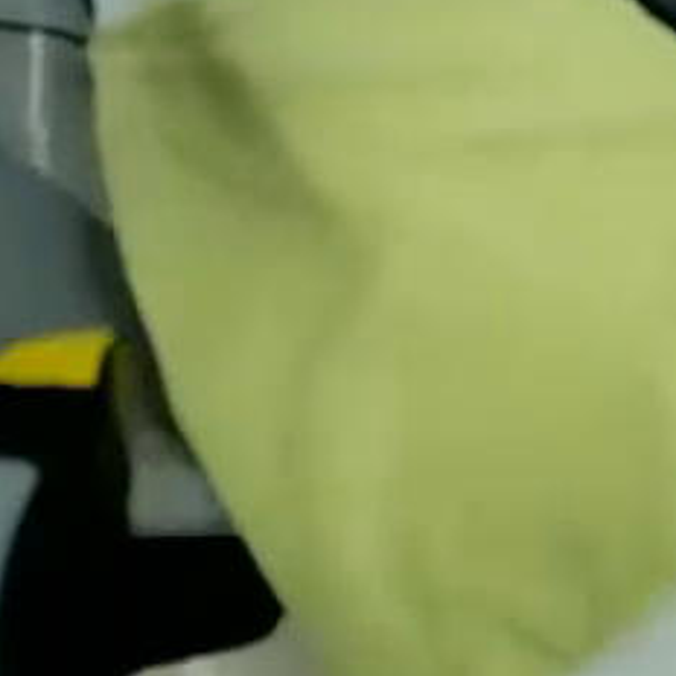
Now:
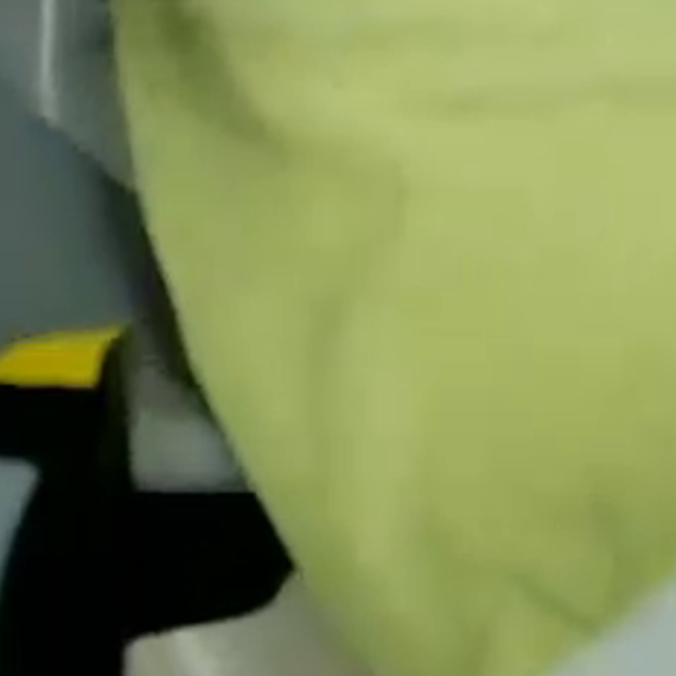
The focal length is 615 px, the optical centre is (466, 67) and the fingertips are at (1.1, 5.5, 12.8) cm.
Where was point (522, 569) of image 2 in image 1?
[504, 610]
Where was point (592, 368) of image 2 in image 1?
[564, 409]
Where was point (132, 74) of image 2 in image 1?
[109, 114]
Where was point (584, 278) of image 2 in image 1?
[554, 320]
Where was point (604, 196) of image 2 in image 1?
[573, 239]
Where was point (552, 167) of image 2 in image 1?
[522, 210]
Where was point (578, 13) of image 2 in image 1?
[546, 51]
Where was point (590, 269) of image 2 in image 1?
[560, 311]
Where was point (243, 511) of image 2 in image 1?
[229, 554]
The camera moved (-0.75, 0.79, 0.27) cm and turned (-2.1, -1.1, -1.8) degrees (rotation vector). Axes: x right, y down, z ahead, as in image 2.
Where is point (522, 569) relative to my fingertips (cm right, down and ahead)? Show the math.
In image 1: (504, 610)
Lens distortion: too large to triangulate
Depth by eye ≈ 11.7 cm
Right of the camera ≈ 1.4 cm
Down from the camera ≈ 12.8 cm
Offset = (right, down, depth) − fingertips = (1.4, 12.8, 11.7) − (1.1, 5.5, 12.8) = (0.3, 7.3, -1.1) cm
Would closing now pinch that exact spot? no
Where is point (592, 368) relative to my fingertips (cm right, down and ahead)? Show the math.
In image 1: (564, 409)
Lens distortion: too large to triangulate
Depth by eye ≈ 15.4 cm
Right of the camera ≈ 3.5 cm
Down from the camera ≈ 8.4 cm
Offset = (right, down, depth) − fingertips = (3.5, 8.4, 15.4) − (1.1, 5.5, 12.8) = (2.4, 2.9, 2.6) cm
Would closing now pinch that exact spot? no
